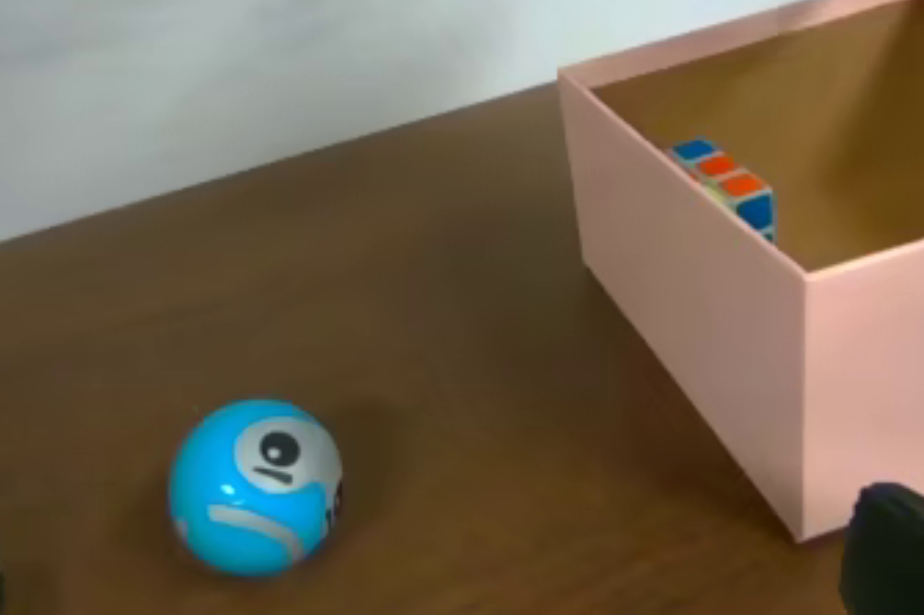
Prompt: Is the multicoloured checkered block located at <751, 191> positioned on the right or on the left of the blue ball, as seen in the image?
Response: right

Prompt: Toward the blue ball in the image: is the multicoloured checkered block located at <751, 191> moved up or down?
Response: down

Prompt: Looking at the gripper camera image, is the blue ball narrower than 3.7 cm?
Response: no

